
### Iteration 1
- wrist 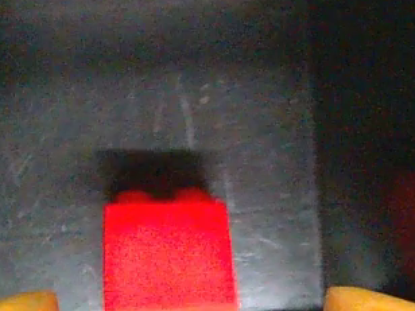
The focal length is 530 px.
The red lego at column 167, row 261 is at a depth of 129 millimeters.
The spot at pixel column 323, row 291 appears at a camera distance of 162 millimeters.
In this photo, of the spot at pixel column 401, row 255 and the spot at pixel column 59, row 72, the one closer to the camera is the spot at pixel column 401, row 255.
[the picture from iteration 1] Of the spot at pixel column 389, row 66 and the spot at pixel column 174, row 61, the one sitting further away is the spot at pixel column 174, row 61.
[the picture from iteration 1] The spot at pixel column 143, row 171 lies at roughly 150 millimeters from the camera.

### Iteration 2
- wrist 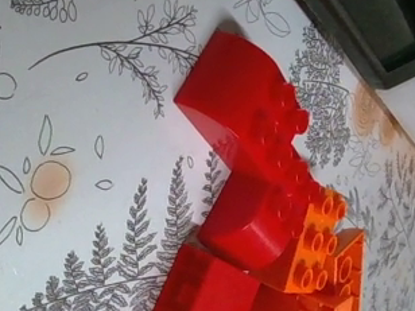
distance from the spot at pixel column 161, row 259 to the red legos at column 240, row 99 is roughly 63 millimeters
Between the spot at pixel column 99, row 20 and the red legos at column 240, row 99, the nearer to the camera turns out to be the spot at pixel column 99, row 20.
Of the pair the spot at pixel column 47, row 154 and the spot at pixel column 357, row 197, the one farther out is the spot at pixel column 357, row 197.
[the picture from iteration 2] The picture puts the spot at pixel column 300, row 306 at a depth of 250 millimeters.

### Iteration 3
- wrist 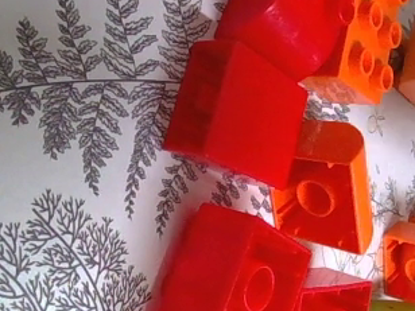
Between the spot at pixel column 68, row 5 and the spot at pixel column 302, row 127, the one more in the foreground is the spot at pixel column 68, row 5.

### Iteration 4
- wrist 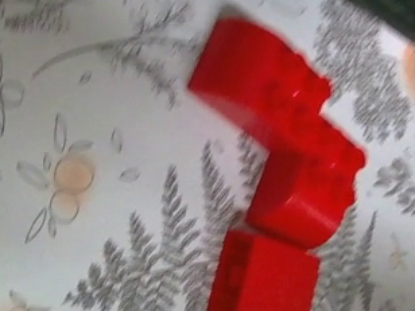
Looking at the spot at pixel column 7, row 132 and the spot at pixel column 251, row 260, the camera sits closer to the spot at pixel column 7, row 132.
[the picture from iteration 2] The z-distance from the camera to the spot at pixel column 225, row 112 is 172 millimeters.
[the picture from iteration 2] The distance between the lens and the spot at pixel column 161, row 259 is 187 millimeters.
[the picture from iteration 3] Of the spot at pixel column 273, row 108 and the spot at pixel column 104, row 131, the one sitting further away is the spot at pixel column 273, row 108.
